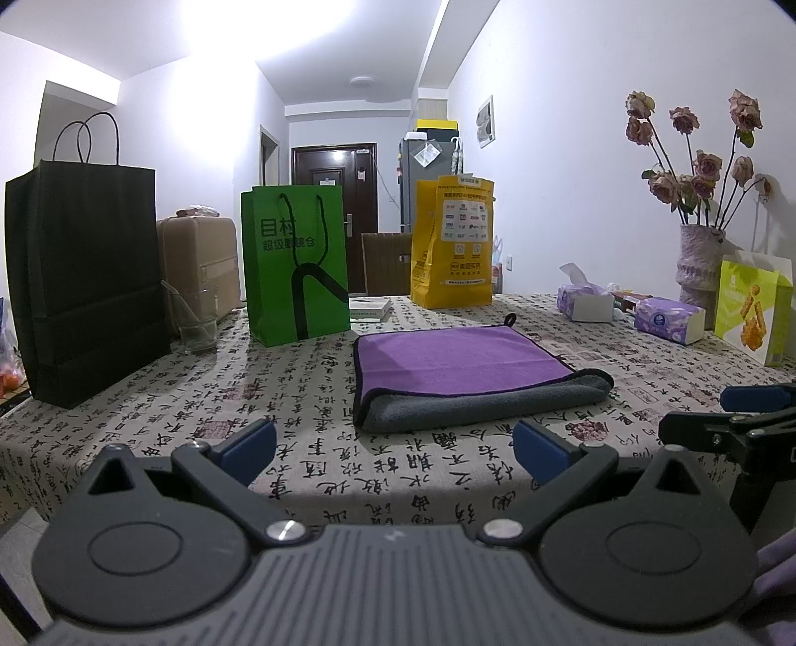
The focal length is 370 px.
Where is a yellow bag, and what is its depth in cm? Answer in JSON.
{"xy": [451, 238], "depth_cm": 79.1}
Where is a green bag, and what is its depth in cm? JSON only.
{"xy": [294, 238], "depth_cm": 58.2}
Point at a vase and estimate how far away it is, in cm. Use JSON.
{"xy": [700, 243], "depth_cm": 59.6}
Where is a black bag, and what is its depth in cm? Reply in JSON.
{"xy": [117, 324], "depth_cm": 43.1}
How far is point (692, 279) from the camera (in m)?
0.631
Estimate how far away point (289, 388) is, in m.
0.432
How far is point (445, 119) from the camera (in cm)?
352.7
